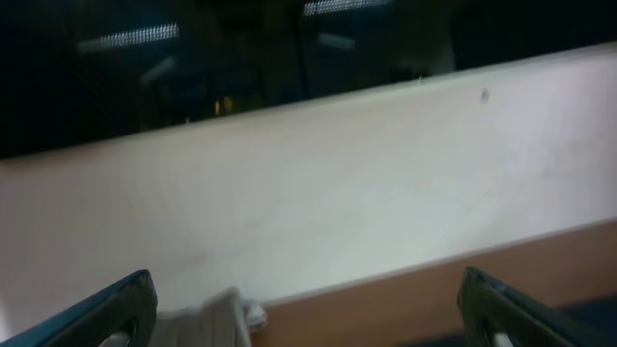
**Question:** How far does the camera sit from the spot at (128,23)? A rough figure will do.
**Answer:** Around 23 inches.

**Question:** So how far away from us is the spot at (163,93) in this picture? A rough figure will do.
**Answer:** The spot at (163,93) sits about 23 inches away.

**Question:** For this image, determine the depth of the spot at (184,37). A rough figure will do.
**Answer:** 23 inches, roughly.

**Question:** How far apart are the spot at (191,253) and the spot at (184,37) in real space, point to point? A rough figure will do.
**Answer:** 17 inches or so.

**Question:** Report the depth value at the spot at (191,253). A rough figure will do.
**Answer:** 24 inches or so.

